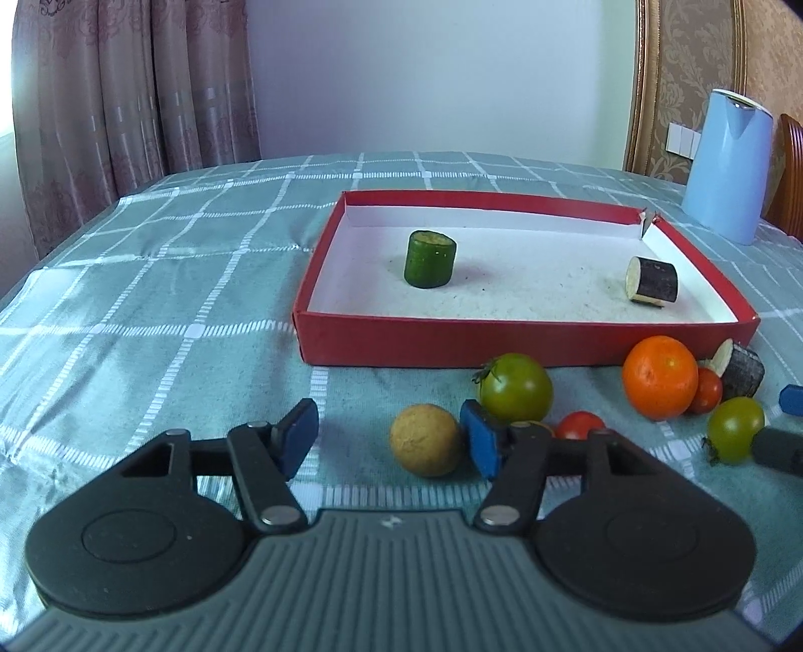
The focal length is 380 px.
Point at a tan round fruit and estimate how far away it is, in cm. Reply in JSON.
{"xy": [425, 435], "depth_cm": 13.2}
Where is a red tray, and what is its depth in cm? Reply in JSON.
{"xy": [536, 284], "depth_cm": 25.4}
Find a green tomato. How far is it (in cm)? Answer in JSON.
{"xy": [514, 390], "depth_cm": 14.4}
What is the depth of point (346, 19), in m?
0.869
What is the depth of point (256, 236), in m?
0.317
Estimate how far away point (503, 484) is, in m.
0.071
